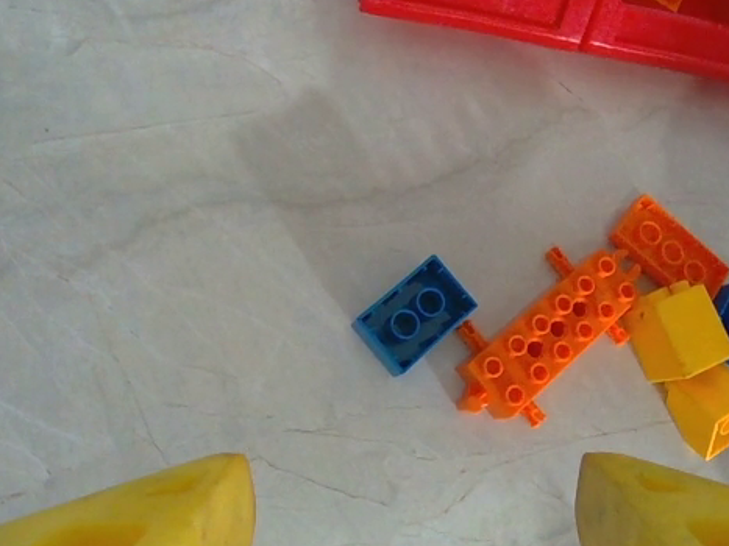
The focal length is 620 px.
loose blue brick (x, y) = x=416, y=314
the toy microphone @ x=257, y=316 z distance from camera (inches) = Can't see any toy microphone
